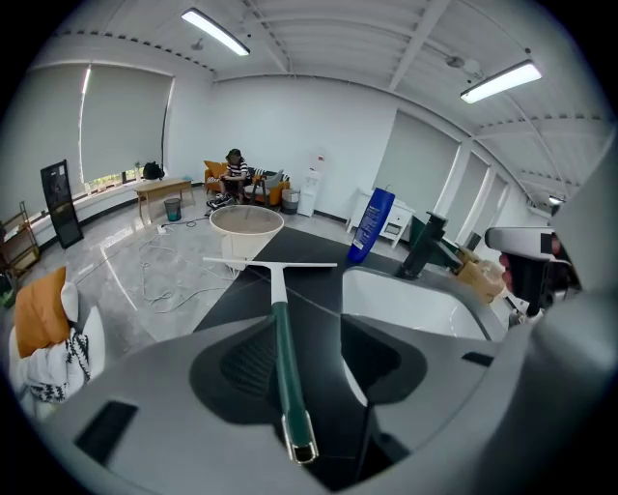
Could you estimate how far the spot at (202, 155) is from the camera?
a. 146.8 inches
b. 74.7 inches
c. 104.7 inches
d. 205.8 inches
c
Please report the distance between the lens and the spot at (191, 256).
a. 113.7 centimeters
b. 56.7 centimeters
a
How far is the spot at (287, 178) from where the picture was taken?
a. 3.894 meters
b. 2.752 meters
b
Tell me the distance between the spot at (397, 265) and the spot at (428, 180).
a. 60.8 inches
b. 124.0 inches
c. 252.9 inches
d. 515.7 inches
b
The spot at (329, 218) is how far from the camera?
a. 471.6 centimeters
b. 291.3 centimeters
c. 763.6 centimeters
b
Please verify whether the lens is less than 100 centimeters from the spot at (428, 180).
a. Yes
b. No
b
